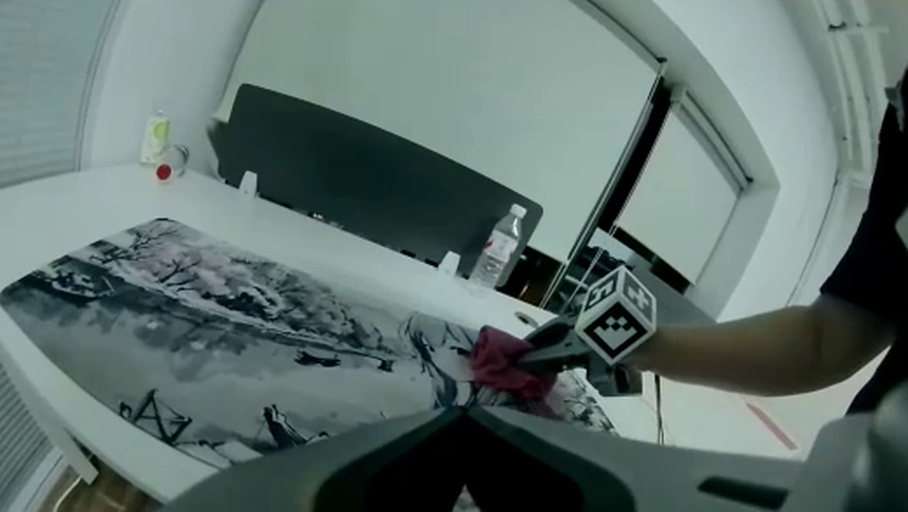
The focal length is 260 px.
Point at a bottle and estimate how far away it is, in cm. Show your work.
Pixel: (503, 245)
Opposite edges: (480, 288), (522, 209)
Apparent size = sqrt((522 - 480)^2 + (288 - 209)^2) = 89 px
Real size: about 20.3 cm
Distance = focal length * real size / apparent size = 260 * 20.3 / 89 = 59.3 cm
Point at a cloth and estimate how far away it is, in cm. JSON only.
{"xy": [500, 360], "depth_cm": 36.0}
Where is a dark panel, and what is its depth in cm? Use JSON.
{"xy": [362, 179], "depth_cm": 55.5}
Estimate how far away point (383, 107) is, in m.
0.652
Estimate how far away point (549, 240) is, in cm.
88.4
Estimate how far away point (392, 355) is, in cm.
31.0
